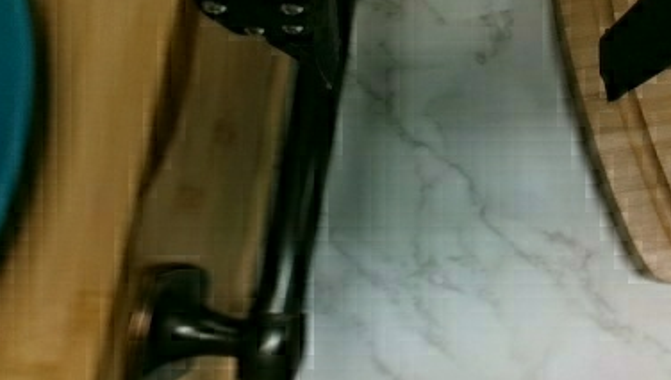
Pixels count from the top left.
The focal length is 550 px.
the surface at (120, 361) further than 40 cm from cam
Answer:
No
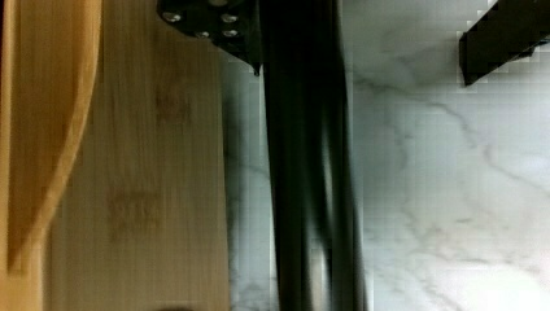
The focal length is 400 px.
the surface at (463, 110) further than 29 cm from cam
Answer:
No
